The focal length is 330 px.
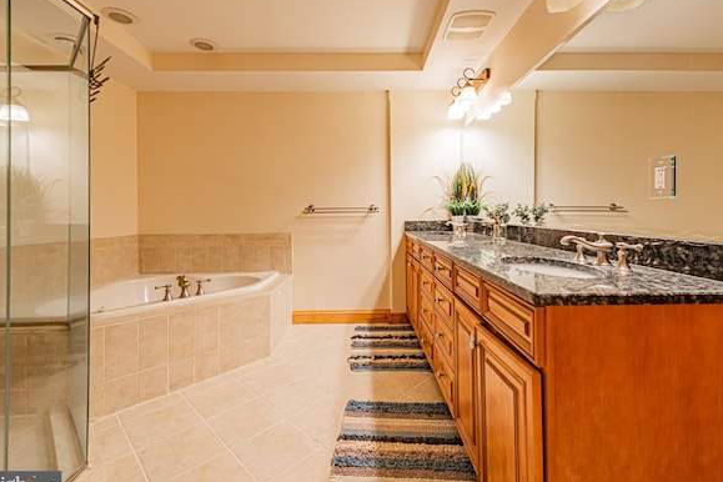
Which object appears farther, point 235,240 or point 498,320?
point 235,240

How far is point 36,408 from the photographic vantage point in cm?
145

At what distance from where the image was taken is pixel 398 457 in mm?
1405

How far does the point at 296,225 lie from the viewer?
3.18 metres

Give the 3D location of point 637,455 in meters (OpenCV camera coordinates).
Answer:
(0.64, 0.50, 0.75)

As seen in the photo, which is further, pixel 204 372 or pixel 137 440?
pixel 204 372

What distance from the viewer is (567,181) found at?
1.64 m

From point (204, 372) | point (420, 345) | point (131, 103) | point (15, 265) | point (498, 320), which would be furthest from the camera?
point (131, 103)

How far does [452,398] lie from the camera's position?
1515 mm

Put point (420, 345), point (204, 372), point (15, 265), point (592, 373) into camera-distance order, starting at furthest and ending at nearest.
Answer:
point (420, 345), point (204, 372), point (15, 265), point (592, 373)

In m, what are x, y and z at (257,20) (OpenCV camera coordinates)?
(-0.70, -1.51, 2.23)

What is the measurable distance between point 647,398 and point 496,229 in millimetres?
1309

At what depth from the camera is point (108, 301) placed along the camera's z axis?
275 centimetres

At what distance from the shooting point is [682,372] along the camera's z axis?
2.43ft

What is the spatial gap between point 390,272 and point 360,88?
1758 millimetres

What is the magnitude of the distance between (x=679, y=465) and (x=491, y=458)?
477 millimetres

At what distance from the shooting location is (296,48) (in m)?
2.57

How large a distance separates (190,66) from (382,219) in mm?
2056

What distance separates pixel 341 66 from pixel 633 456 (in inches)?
111

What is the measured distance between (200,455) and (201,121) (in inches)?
109

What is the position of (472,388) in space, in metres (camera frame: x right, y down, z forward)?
(0.41, 0.54, 1.20)

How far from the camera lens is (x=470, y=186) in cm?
278

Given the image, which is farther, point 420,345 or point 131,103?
point 131,103
